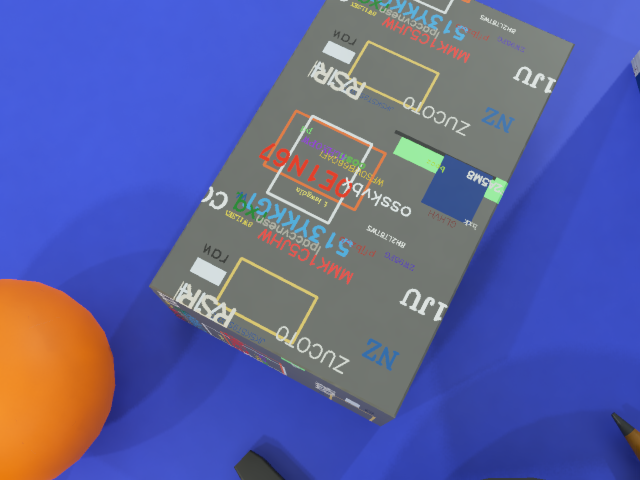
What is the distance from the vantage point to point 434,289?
0.870ft

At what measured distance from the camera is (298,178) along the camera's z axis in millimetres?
278

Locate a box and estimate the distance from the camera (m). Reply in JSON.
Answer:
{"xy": [363, 193], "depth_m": 0.276}

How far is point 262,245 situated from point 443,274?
0.07 m

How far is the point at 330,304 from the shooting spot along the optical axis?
26.3cm

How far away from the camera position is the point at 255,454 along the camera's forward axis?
29.7cm

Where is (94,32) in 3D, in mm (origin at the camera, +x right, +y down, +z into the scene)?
(-116, -107, 366)

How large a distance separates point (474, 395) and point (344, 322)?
0.09 metres

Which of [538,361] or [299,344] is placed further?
[538,361]

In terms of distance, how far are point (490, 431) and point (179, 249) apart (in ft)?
0.51

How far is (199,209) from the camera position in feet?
0.90

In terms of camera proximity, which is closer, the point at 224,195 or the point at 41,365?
the point at 41,365

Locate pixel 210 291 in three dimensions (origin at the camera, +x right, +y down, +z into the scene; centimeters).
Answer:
(-4.1, 1.9, 26.4)

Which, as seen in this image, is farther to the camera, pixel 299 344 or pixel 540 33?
pixel 540 33

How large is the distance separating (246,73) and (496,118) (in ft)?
0.44

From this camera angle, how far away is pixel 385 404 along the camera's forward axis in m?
0.25

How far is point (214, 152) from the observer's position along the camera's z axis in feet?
1.14

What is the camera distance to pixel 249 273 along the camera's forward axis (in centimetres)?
26.6
